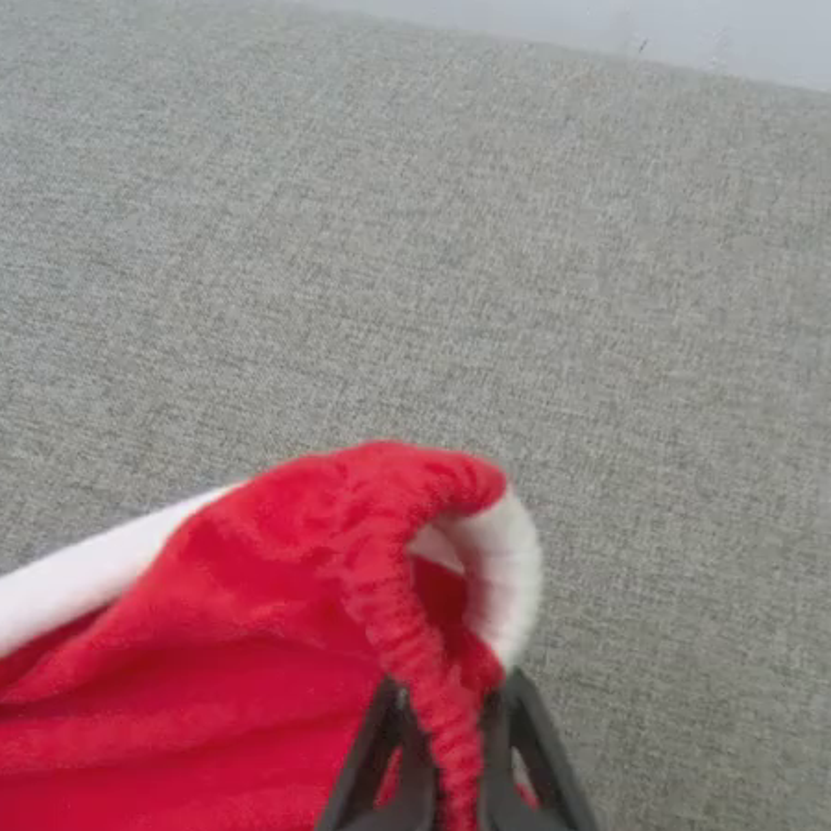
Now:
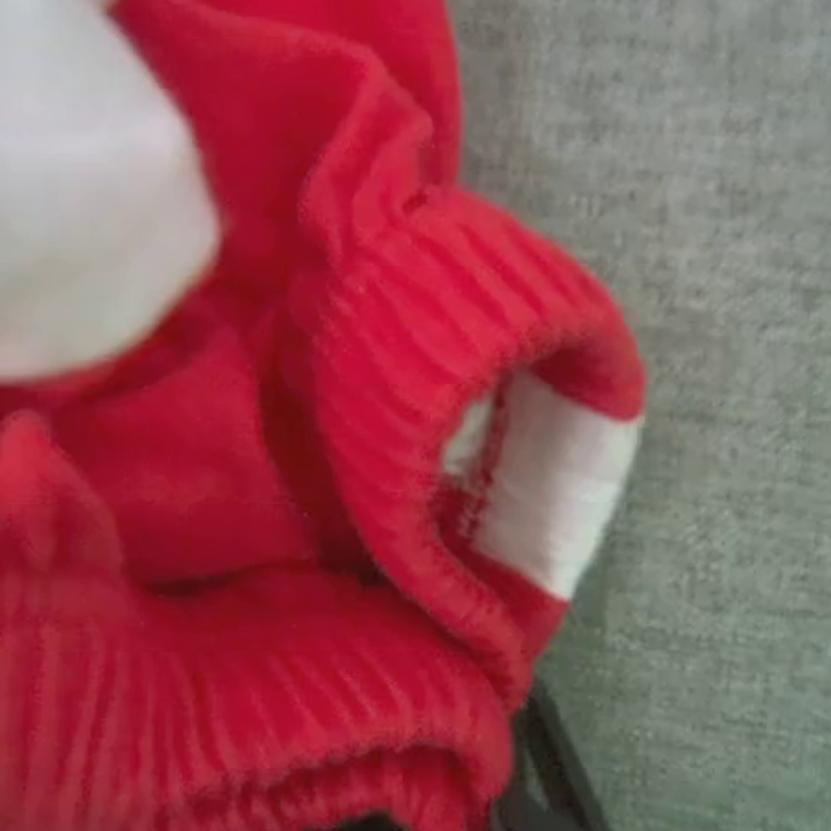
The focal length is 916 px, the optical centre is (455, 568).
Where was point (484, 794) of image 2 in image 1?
moved
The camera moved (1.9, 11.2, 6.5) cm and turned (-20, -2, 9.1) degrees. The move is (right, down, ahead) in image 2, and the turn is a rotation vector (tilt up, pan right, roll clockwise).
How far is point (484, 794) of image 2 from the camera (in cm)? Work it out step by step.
Same point in image 1: it moved, so can't triangulate
Depth by eye: about 8.0 cm
